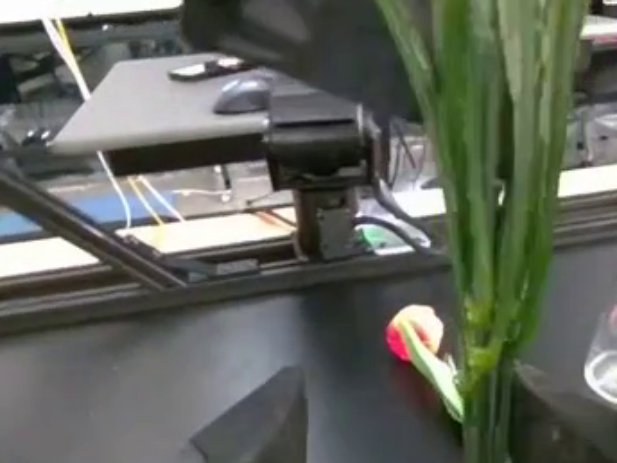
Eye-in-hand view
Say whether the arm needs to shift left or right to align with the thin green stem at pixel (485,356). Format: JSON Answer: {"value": "right"}
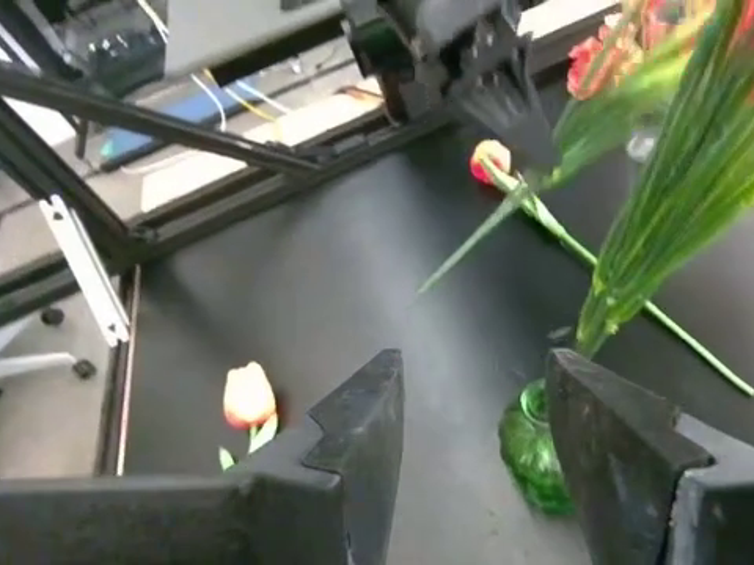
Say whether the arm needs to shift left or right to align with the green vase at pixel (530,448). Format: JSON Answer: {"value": "right"}
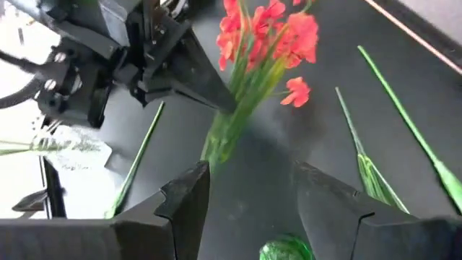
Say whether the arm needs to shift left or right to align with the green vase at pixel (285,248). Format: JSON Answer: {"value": "right"}
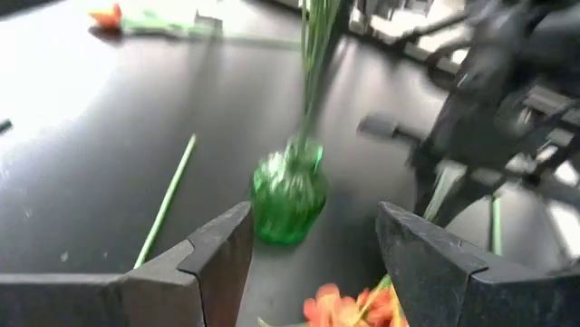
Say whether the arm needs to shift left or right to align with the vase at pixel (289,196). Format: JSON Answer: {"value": "left"}
